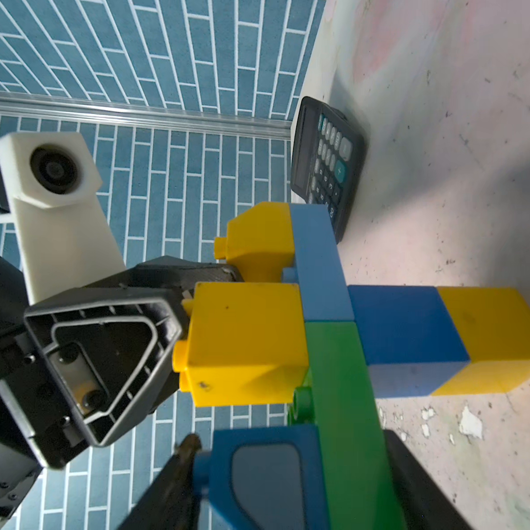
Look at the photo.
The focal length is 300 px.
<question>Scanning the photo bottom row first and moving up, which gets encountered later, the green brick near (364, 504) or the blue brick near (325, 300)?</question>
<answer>The blue brick</answer>
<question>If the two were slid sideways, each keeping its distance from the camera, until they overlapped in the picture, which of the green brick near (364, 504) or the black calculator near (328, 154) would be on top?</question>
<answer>The green brick</answer>
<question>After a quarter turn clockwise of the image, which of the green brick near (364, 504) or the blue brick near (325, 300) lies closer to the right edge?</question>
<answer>The blue brick</answer>
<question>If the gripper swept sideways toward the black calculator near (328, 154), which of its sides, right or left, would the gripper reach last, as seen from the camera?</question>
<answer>Right</answer>
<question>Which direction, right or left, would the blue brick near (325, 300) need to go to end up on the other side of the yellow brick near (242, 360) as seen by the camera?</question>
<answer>Left</answer>
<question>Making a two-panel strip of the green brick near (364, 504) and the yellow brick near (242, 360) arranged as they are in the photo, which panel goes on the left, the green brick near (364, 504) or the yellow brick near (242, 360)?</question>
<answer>The yellow brick</answer>
